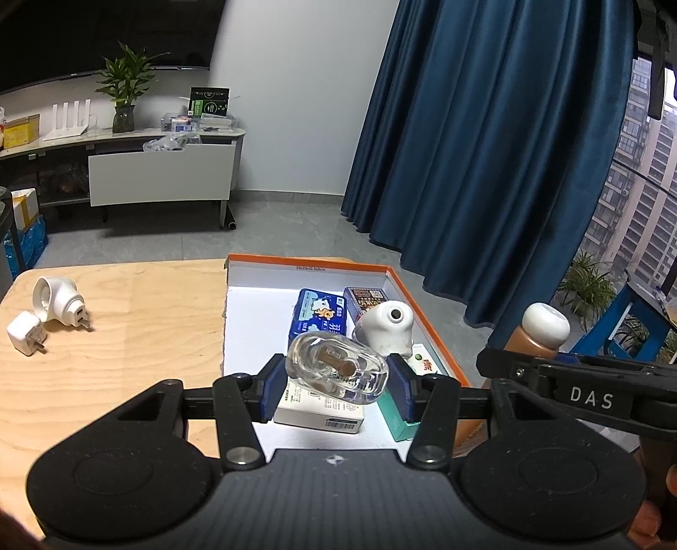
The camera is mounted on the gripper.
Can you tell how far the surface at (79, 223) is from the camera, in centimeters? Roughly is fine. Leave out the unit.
114

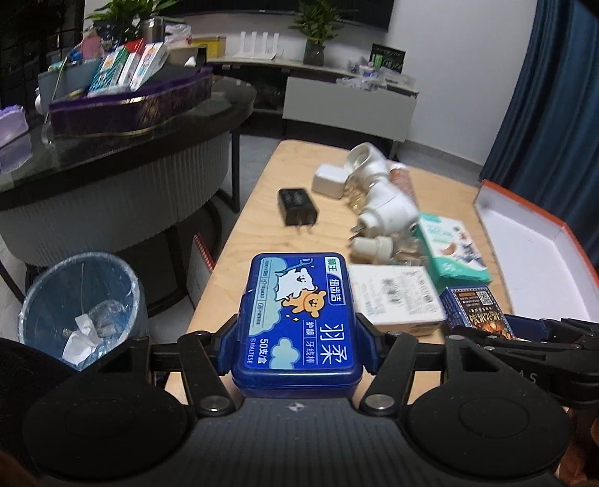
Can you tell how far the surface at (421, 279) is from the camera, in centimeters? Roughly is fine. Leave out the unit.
23

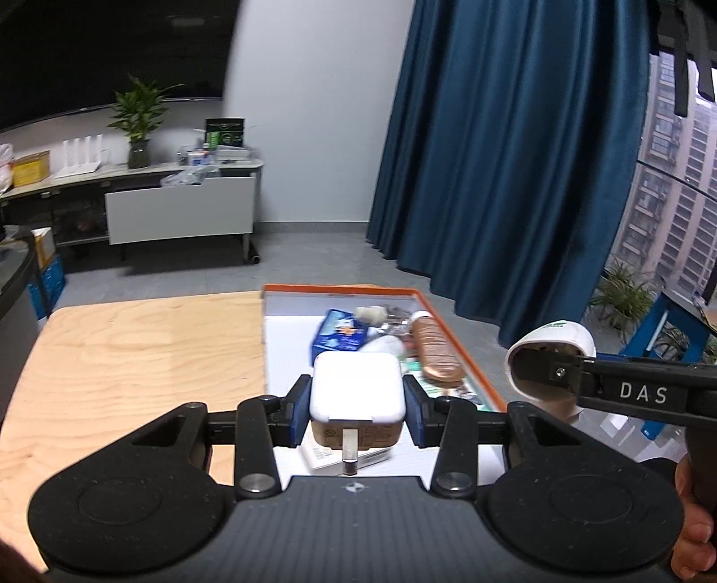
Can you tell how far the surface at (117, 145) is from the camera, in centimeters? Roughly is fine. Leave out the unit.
116

